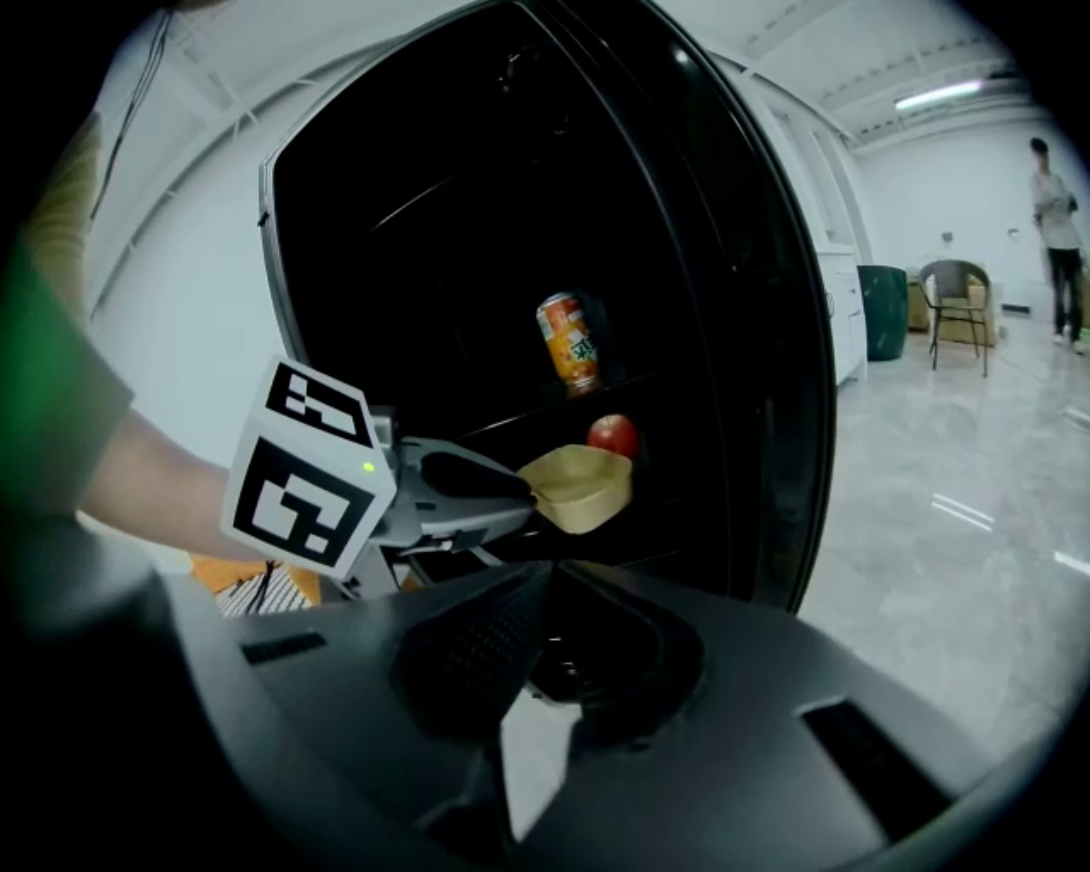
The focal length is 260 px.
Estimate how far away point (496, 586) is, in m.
0.08
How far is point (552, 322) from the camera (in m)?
0.30
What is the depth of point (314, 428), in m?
0.08
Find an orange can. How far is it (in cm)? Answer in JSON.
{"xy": [562, 319], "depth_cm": 29.7}
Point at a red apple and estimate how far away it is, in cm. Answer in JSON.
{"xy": [615, 435], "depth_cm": 34.5}
